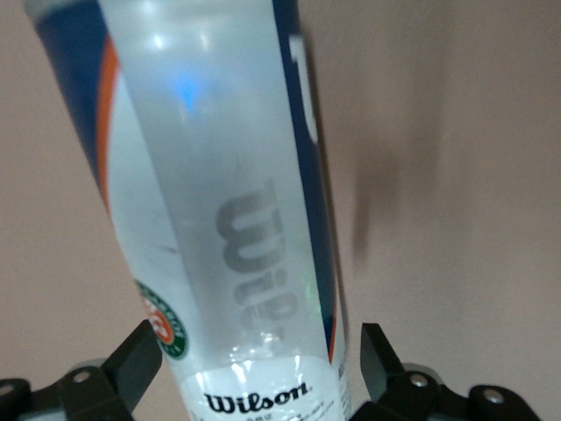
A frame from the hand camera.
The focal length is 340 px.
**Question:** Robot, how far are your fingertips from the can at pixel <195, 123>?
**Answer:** I'd put it at 120 mm.

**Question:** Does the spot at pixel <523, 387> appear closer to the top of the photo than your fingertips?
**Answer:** No.

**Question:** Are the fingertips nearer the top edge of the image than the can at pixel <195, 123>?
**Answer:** No.

